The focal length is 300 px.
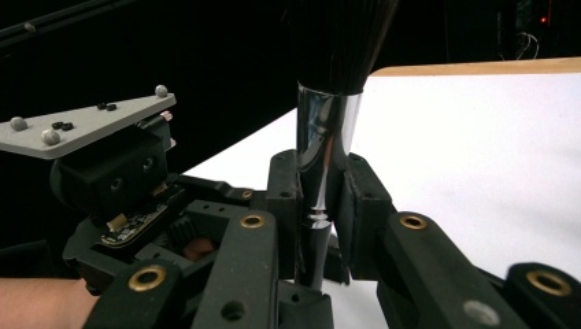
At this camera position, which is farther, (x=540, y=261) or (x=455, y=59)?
(x=455, y=59)

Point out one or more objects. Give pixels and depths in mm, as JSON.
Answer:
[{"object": "black makeup brush", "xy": [326, 103], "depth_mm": 75}]

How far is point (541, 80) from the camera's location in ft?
1.138

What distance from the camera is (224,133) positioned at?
3.780ft

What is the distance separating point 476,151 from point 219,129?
974mm

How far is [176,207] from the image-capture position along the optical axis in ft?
0.522

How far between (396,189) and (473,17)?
1.371 meters

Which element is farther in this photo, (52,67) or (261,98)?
(261,98)

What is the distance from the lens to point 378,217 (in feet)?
0.249

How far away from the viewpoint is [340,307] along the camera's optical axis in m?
0.196

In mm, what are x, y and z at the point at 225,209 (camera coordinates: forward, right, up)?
(157, -34, -24)

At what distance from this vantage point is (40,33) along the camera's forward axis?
79.8 centimetres

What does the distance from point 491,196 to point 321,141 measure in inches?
8.21

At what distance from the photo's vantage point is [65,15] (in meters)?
0.821

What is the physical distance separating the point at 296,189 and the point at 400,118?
0.347 meters

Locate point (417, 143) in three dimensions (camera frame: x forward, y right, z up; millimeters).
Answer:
(327, 140, 23)

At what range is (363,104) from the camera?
1.549 feet

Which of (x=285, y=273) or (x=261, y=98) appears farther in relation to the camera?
(x=261, y=98)
